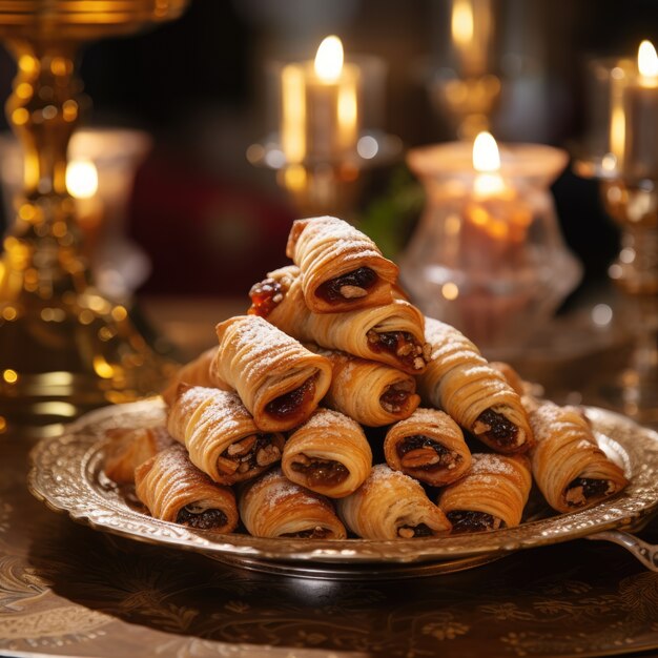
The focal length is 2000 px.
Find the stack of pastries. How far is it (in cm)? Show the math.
Location: (350, 410)
Edges: (110, 439), (619, 469)
Apparent size = √((619 - 110)² + (469 - 439)²) = 510 px
Real size ≈ 21.5 cm
Distance = focal length · real size / apparent size = 2000 · 21.5 / 510 = 84.3 cm
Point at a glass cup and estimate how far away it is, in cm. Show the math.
Location: (489, 245)
Edges: (470, 144), (501, 356)
Apparent size = √((501 - 470)² + (356 - 144)²) = 214 px
Real size ≈ 11.8 cm
Distance = focal length · real size / apparent size = 2000 · 11.8 / 214 = 110.3 cm
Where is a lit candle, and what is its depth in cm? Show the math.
Location: (320, 106)
Edges: (312, 161), (331, 36)
Apparent size = √((331 - 312)² + (161 - 36)²) = 126 px
Real size ≈ 7.4 cm
Distance = focal length · real size / apparent size = 2000 · 7.4 / 126 = 117.5 cm
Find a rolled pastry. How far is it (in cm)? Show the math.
Location: (344, 328)
Edges: (251, 294), (428, 351)
Apparent size = √((428 - 251)² + (351 - 294)²) = 186 px
Real size ≈ 7.9 cm
Distance = focal length · real size / apparent size = 2000 · 7.9 / 186 = 84.9 cm
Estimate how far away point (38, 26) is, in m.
1.039
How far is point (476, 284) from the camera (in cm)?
109.7
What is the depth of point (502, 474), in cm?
84.0
